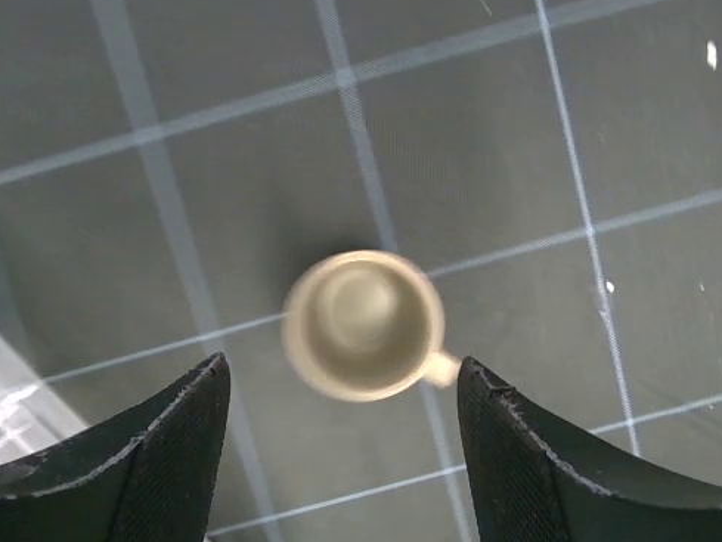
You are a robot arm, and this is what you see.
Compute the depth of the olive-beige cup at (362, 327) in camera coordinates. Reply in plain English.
The distance from the camera to the olive-beige cup at (362, 327) is 0.303 m.
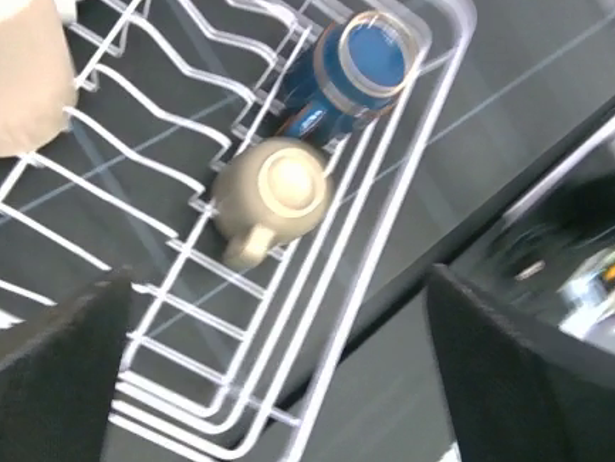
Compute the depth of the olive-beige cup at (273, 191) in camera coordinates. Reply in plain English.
The distance from the camera to the olive-beige cup at (273, 191) is 0.317 m.
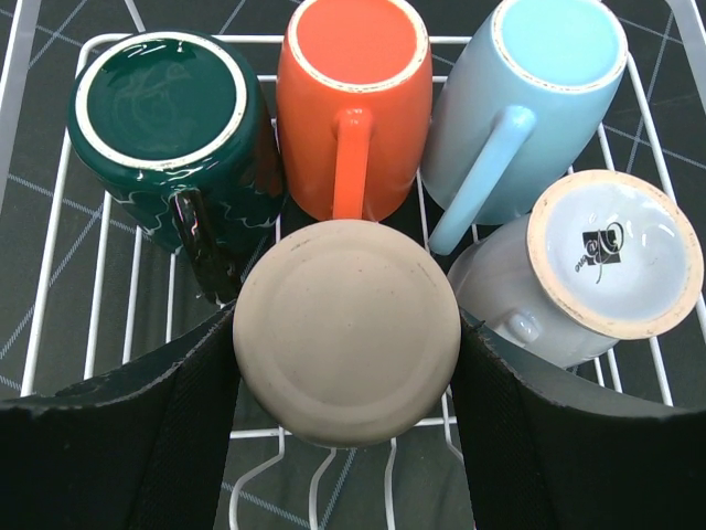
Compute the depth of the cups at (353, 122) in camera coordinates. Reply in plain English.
The distance from the camera to the cups at (353, 122) is 0.171 m.
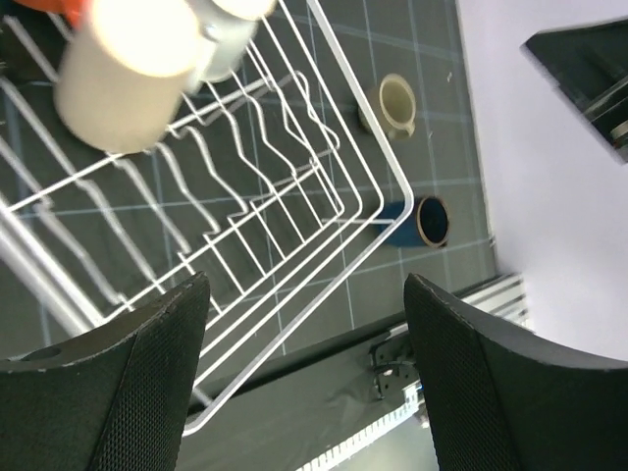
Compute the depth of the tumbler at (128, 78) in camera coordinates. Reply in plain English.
The distance from the camera to the tumbler at (128, 78) is 0.220 m.
